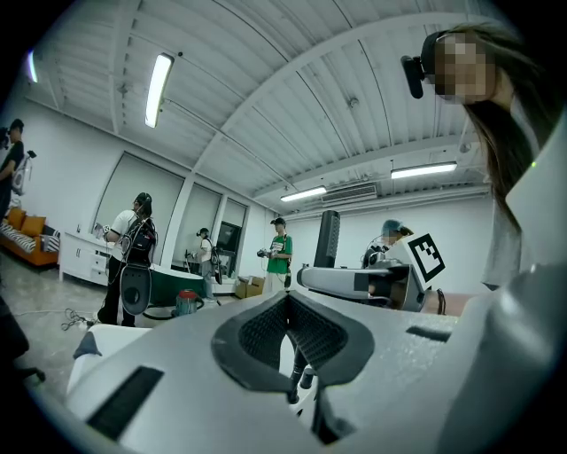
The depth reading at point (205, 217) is 9.9 feet.
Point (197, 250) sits 9.3 feet from the camera.
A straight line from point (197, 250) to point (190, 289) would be 3.5 feet long.
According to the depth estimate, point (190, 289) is 6.6 feet from the camera.
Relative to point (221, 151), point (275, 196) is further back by 5.2 feet.
